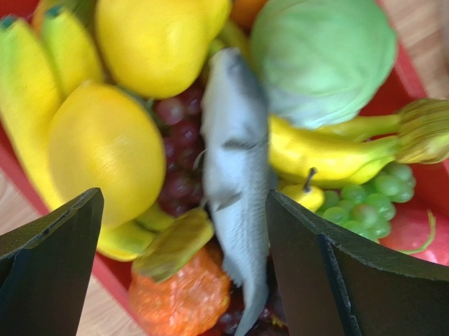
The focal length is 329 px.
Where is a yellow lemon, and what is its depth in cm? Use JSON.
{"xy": [106, 150], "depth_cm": 17.3}
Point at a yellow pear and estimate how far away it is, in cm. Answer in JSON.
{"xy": [158, 29], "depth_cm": 17.1}
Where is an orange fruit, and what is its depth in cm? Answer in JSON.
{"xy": [188, 298], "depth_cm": 22.9}
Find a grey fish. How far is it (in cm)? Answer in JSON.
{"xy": [234, 162], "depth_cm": 19.9}
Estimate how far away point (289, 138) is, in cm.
24.6
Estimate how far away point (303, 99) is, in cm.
19.9
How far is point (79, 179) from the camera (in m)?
0.174
